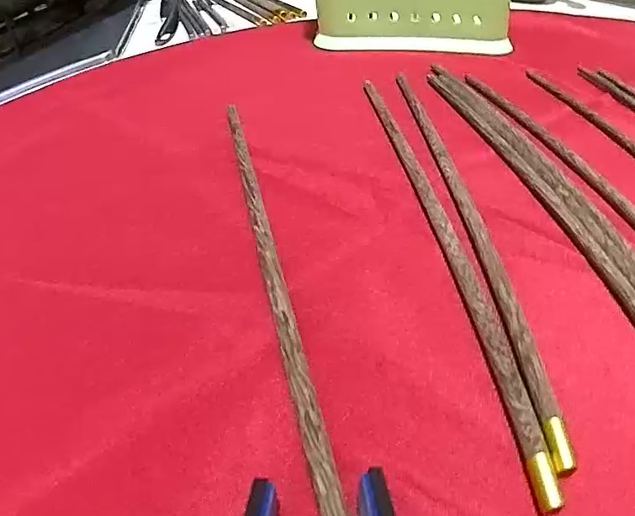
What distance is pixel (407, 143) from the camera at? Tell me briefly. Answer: The camera sees pixel (407, 143) at a depth of 24.9 centimetres.
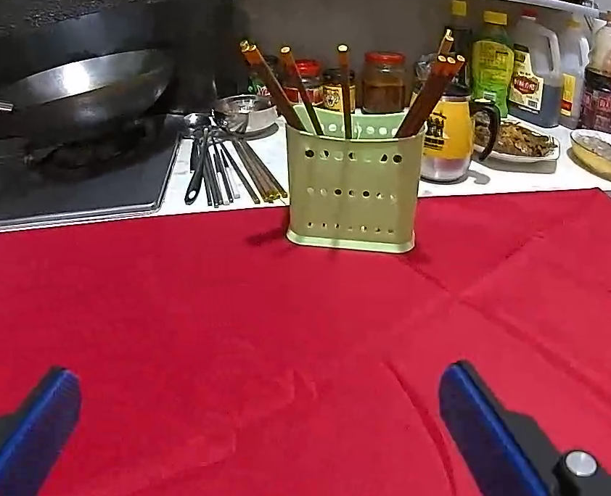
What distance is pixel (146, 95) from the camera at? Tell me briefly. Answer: The camera sees pixel (146, 95) at a depth of 62.4 centimetres.
